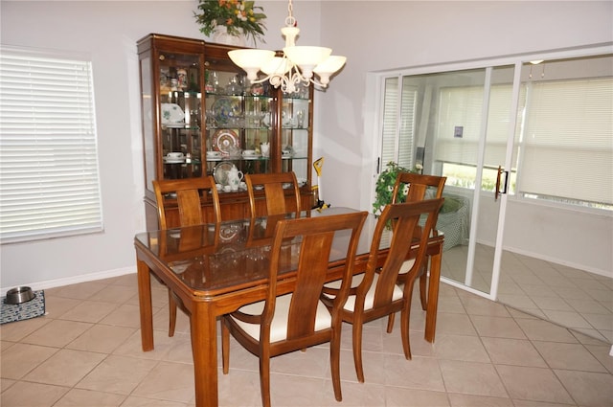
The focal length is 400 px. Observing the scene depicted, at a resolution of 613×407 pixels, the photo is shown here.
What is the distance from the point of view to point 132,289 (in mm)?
3514

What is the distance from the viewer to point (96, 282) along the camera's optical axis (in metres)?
3.65

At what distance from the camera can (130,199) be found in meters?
3.79

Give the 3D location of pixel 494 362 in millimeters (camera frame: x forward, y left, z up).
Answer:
(2562, -1193, -1008)

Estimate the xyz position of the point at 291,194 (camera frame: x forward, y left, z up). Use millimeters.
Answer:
(4246, 156, 91)

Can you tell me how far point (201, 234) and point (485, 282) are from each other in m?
2.51

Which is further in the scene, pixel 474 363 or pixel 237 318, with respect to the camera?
pixel 474 363

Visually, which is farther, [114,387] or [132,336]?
[132,336]

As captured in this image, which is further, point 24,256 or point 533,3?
point 24,256

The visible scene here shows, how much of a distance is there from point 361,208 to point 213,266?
2782mm

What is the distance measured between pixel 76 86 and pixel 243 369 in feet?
8.90

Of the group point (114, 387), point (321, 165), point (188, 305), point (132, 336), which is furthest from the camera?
point (321, 165)

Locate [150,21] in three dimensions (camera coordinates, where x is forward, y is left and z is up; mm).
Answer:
(3629, 1397, 1633)

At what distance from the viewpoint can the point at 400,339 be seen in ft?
9.29

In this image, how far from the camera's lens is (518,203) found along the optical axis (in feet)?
15.8

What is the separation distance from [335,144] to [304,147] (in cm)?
43

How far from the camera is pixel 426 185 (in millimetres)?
3066

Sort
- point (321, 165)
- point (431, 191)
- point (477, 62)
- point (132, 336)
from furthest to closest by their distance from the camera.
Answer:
1. point (321, 165)
2. point (431, 191)
3. point (477, 62)
4. point (132, 336)

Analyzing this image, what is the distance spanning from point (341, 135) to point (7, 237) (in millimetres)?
3309

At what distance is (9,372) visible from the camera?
7.70 ft

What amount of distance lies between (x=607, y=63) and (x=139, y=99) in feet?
14.8

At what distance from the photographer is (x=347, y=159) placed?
4598 mm

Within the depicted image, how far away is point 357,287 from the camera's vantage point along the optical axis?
2.18 meters
